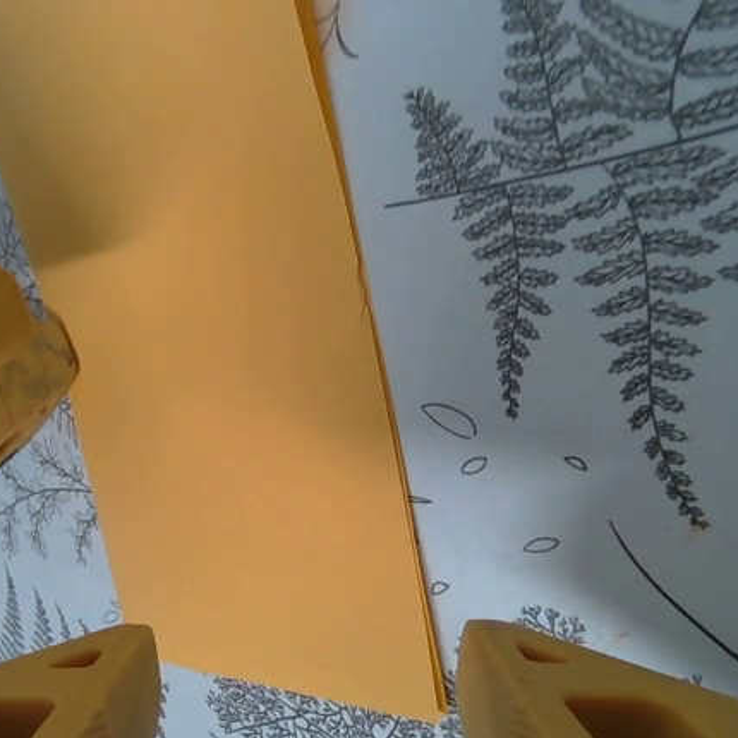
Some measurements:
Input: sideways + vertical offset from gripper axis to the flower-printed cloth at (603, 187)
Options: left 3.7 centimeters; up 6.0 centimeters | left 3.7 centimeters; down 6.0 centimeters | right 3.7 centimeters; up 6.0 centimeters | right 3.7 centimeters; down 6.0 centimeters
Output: right 3.7 centimeters; up 6.0 centimeters
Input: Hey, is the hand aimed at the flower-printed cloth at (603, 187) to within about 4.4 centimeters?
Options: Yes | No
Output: No
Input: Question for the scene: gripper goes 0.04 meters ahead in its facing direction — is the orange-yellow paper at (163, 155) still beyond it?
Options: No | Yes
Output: Yes
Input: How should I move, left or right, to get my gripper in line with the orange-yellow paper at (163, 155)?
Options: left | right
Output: left
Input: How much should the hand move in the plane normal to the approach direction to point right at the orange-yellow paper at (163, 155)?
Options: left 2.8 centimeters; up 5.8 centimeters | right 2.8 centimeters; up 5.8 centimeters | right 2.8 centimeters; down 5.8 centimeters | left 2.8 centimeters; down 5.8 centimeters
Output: left 2.8 centimeters; up 5.8 centimeters
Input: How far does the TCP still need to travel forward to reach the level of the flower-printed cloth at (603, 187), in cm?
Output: 2.0 centimeters
